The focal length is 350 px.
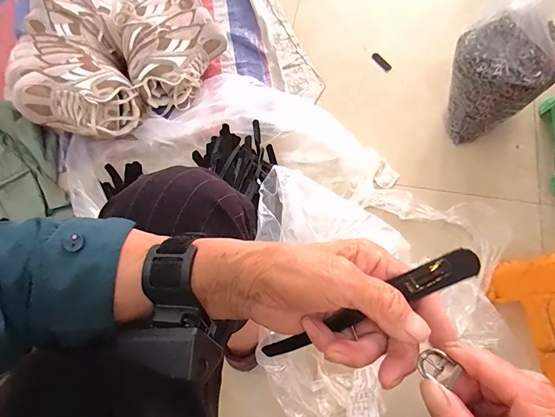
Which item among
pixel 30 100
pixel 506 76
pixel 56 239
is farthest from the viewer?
pixel 30 100

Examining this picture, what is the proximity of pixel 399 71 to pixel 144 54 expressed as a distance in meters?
0.610

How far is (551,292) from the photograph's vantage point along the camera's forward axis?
1.704 ft

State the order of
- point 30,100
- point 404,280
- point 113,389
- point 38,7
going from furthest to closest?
point 38,7 > point 30,100 > point 113,389 > point 404,280

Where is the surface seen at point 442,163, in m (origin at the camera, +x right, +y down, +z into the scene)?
(0.373, -0.101, 0.797)

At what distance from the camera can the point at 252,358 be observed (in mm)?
609

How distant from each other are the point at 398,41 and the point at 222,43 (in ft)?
1.506

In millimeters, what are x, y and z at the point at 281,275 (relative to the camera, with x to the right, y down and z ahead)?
(2, 37, 195)

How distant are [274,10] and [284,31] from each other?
3.01 inches

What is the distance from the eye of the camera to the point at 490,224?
689 mm

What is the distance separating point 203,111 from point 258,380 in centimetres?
56.5

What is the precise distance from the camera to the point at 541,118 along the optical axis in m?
0.797

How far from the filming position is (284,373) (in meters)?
0.568

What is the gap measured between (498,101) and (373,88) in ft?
0.908

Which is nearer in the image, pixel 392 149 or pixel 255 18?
pixel 392 149

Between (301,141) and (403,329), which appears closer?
(403,329)

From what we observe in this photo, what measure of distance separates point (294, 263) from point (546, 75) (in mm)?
711

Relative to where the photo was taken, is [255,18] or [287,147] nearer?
[287,147]

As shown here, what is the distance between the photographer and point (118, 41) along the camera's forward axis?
85.3 centimetres

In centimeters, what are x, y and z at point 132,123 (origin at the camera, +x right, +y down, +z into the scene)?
(-34.3, -20.0, 83.5)

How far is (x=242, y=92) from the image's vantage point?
2.628ft

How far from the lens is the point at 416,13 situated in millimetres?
973

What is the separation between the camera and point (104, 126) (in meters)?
0.796
